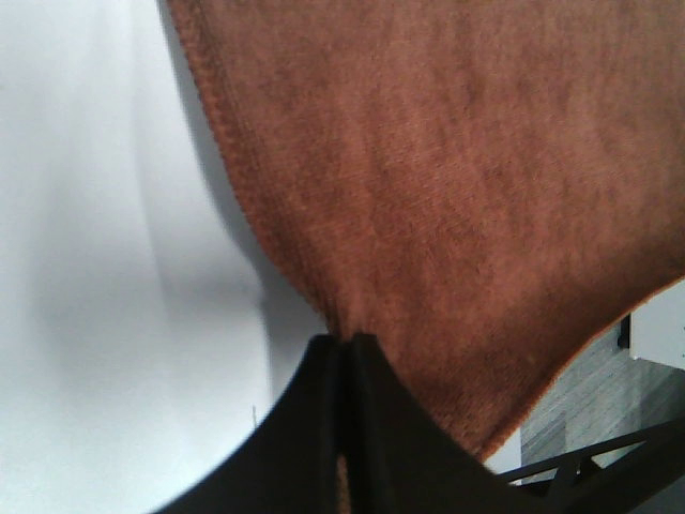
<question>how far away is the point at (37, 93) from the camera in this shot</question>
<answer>Looks like 10.8 centimeters.</answer>
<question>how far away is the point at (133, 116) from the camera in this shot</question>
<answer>Looks like 11.9 centimeters.</answer>
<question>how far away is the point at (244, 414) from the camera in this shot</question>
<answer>Looks like 14.8 centimeters.</answer>
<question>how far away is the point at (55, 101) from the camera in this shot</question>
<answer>Looks like 11.0 centimeters.</answer>
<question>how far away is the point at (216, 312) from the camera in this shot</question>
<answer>Looks like 13.8 centimeters.</answer>
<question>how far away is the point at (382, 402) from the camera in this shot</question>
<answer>Looks like 8.7 centimeters.</answer>
